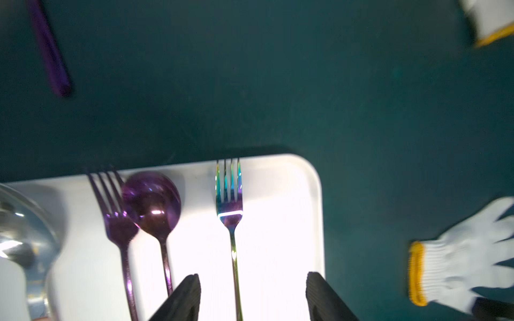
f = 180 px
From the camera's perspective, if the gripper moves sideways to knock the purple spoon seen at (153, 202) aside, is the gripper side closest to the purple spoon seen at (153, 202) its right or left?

Left

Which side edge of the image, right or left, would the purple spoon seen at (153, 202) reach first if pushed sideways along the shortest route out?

Left

